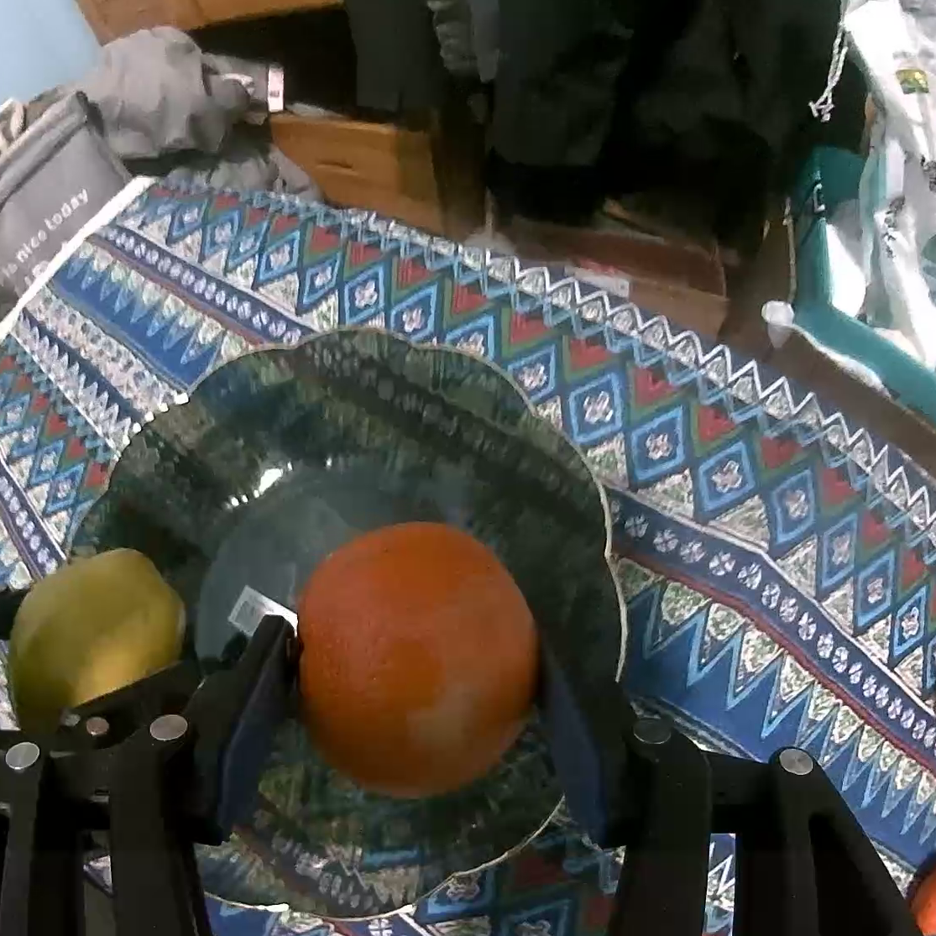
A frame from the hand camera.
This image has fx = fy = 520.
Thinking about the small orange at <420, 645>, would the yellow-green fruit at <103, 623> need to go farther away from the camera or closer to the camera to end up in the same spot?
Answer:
closer
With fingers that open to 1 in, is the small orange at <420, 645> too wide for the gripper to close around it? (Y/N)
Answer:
Y
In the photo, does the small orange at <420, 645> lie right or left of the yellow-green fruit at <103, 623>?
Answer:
right
